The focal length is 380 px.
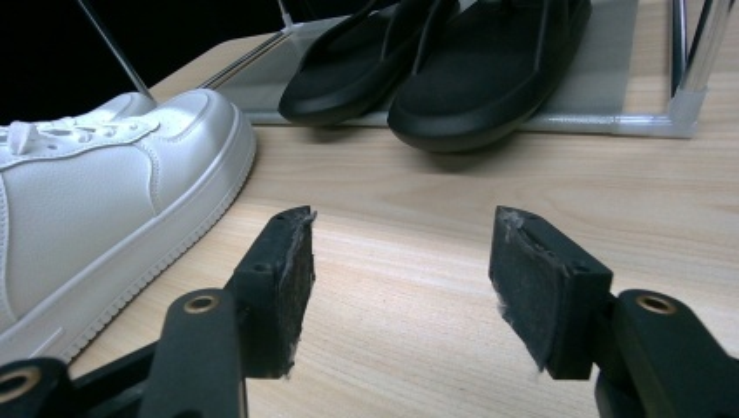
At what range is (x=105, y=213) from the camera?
206 millimetres

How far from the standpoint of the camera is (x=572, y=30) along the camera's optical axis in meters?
0.256

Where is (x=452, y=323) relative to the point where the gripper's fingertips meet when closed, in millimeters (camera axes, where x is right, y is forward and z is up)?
(26, 46, -41)

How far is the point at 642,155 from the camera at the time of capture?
0.196 m

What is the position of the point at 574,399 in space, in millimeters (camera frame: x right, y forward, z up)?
(69, 125, -64)

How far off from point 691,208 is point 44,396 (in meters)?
0.219

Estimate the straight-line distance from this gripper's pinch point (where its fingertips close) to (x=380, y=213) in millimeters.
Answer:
108

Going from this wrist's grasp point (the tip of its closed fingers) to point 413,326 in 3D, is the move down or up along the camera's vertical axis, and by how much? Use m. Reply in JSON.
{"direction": "down", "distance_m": 0.044}

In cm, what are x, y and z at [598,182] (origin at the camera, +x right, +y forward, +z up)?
(11.7, 19.1, 1.3)

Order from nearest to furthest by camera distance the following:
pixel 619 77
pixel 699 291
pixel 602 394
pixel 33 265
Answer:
pixel 602 394 < pixel 699 291 < pixel 33 265 < pixel 619 77

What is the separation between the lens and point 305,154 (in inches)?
11.58

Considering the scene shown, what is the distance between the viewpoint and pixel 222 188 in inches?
10.37

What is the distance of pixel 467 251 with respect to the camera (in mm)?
183

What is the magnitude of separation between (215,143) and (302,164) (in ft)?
0.206

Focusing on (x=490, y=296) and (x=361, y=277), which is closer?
(x=490, y=296)

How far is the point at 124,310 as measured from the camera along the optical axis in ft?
0.728

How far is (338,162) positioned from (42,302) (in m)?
0.182

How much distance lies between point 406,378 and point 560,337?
0.290 feet

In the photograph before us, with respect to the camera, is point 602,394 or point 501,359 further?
point 501,359

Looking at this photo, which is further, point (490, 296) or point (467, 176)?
point (467, 176)

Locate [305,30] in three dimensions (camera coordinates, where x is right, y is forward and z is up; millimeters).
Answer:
(-92, 552, 261)

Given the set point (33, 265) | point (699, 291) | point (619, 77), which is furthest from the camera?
point (619, 77)

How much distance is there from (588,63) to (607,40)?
0.039 metres

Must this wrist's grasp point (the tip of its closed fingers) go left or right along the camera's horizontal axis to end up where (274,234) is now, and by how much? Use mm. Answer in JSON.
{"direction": "left", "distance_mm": 30}

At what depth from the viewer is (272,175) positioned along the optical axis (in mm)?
287

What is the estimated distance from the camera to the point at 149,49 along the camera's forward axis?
1.325 meters

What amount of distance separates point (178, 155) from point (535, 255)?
23.4cm
